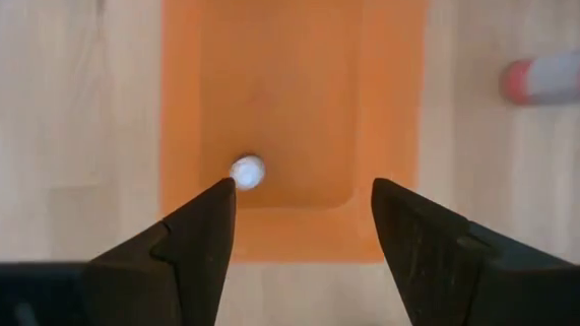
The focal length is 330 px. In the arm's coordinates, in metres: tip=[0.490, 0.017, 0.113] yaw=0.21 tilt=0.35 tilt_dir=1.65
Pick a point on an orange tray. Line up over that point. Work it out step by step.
Orange tray: pixel (394, 113)
Going straight down, the gripper lands at: (286, 168)
Offset right in the image ≈ 0.076 m
Offset up in the image ≈ 0.039 m
Image right, in the arm's axes = (cos(yaw), sin(yaw)) = (cos(0.21), sin(0.21)) = (0.978, 0.208)
Image up, in the arm's axes = (-sin(yaw), cos(yaw)) = (-0.208, 0.978)
Move = offset right * image right + offset up * image up = 0.076 * (0.978, 0.208) + 0.039 * (-0.208, 0.978) = (0.066, 0.054) m
New position = tip + move = (0.490, 0.017) + (0.066, 0.054) = (0.556, 0.071) m
Length of the move = sqrt(0.066^2 + 0.054^2) = 0.085 m
Lined up already (within 0.02 m)? 0.085 >= 0.02, so no
